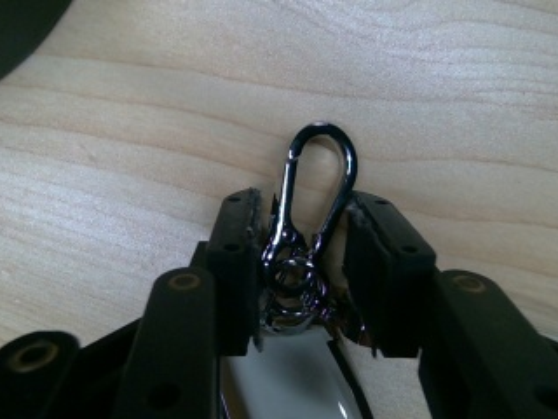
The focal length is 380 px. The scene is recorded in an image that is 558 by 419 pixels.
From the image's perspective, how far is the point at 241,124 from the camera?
104 millimetres

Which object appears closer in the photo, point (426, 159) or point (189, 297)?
point (189, 297)

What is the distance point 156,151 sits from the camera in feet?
0.345

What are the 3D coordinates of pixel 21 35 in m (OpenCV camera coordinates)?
(-0.064, -0.043, 0.092)

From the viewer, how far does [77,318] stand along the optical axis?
11.2 cm

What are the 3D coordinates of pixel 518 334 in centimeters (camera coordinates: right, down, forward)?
(3.6, 1.9, 5.8)

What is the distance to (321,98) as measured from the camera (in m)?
0.104

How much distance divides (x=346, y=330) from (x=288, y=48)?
0.244 feet

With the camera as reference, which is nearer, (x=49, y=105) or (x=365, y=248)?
(x=365, y=248)

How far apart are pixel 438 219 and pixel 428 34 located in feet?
0.166

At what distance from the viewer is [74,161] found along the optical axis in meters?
0.105

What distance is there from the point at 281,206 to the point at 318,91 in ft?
0.113

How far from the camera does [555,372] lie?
0.051m

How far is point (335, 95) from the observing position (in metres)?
0.103

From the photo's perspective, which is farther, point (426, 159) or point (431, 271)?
point (426, 159)

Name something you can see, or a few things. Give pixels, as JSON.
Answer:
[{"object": "dark metal carabiner keyring", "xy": [311, 210]}]

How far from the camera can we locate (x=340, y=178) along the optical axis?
0.107 meters

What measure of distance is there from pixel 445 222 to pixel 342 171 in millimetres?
33
